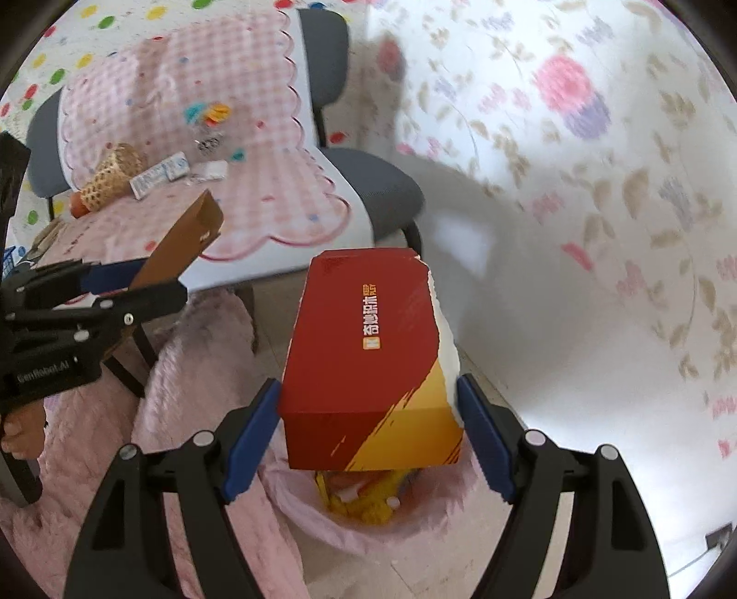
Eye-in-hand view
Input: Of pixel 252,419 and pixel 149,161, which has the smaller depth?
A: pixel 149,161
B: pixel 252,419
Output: B
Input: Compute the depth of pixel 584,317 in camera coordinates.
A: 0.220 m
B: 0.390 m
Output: B
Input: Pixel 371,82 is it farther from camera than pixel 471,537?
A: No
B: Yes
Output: B
